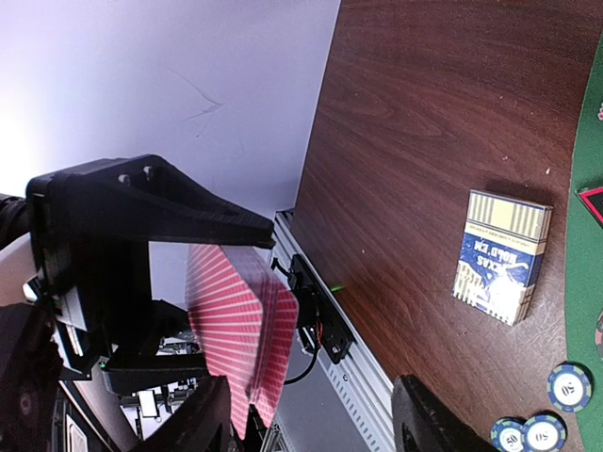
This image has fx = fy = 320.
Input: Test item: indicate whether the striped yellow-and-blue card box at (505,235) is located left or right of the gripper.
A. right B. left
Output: A. right
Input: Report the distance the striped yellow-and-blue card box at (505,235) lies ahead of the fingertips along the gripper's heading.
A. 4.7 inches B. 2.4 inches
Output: A. 4.7 inches
